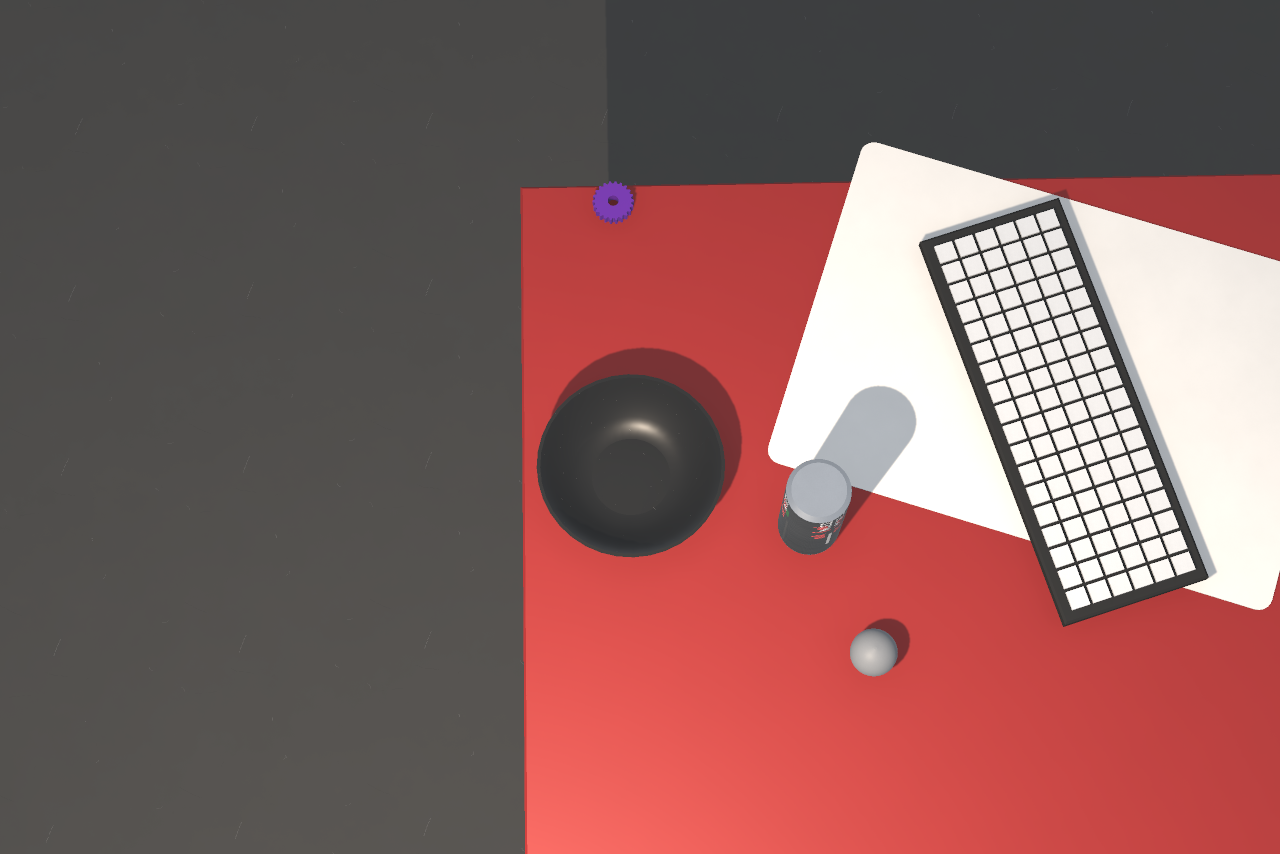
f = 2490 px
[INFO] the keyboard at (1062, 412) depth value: 2.13m
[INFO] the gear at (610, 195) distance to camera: 2.19m
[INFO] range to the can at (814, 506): 1.99m
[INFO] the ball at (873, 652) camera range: 2.06m
